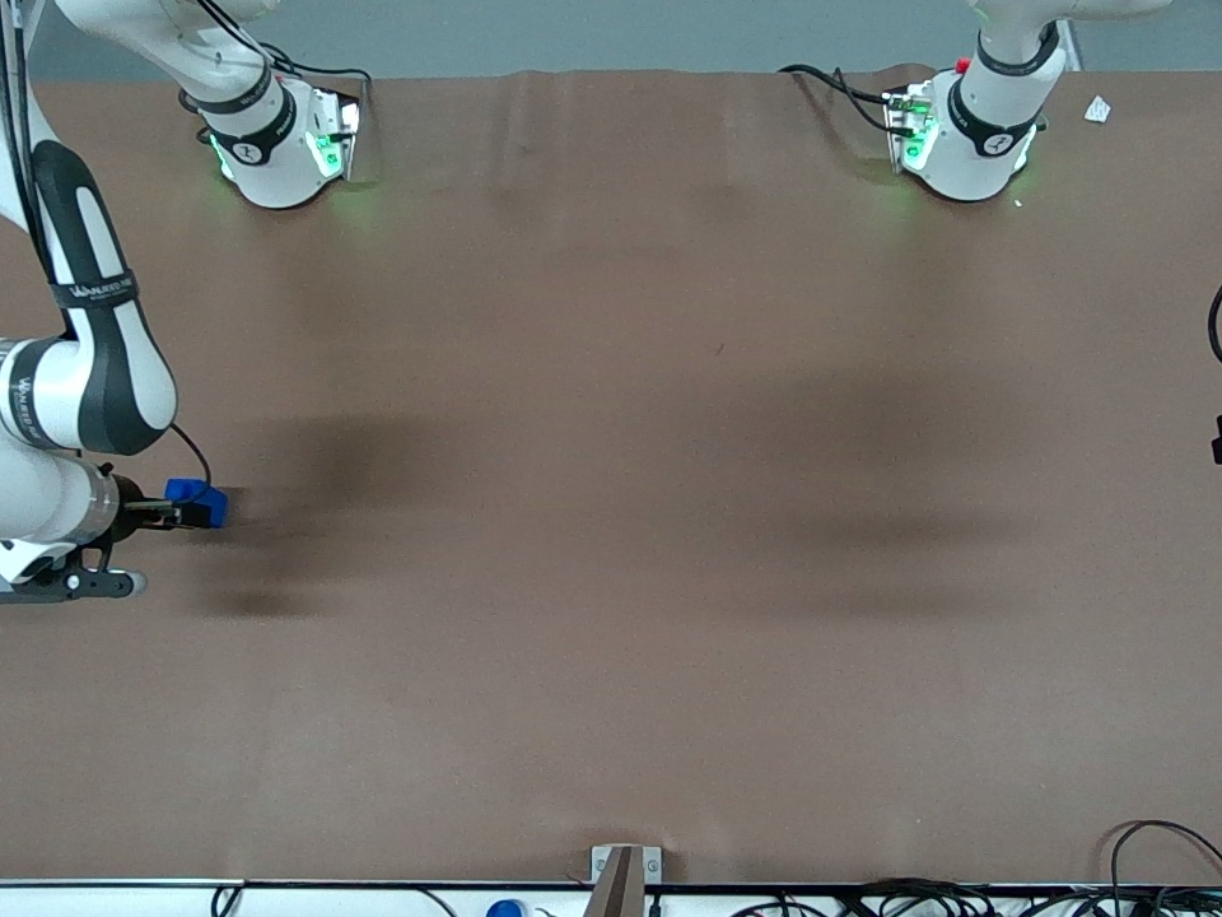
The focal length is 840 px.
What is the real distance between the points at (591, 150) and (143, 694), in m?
0.99
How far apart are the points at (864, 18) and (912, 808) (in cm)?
230.2
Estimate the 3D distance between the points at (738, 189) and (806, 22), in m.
1.52
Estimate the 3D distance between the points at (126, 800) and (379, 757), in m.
0.30
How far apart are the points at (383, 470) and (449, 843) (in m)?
0.48
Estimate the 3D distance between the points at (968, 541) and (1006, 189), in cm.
56.3
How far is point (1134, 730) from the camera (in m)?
1.01
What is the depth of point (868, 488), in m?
1.12
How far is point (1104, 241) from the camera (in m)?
1.25
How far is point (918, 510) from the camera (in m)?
1.11
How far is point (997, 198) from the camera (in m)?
1.27
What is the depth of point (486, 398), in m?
1.18
